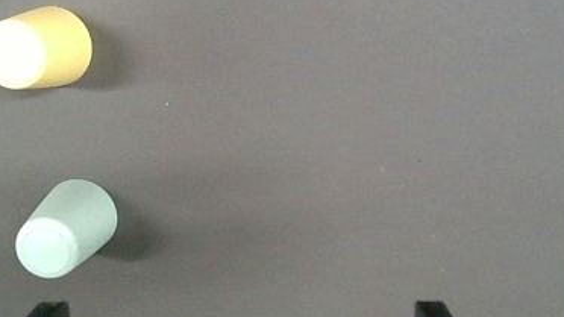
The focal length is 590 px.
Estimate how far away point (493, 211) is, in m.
0.576
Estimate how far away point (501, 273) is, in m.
0.588
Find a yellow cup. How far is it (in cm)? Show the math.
Pixel: (38, 49)
Edge pixels: (23, 12), (48, 87)
Size in pixels = √((48 - 23)² + (87 - 12)²) = 79 px
True size ≈ 6.6 cm
Distance = focal length · true size / size in pixels = 590 · 6.6 / 79 = 49.3 cm
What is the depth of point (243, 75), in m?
0.557
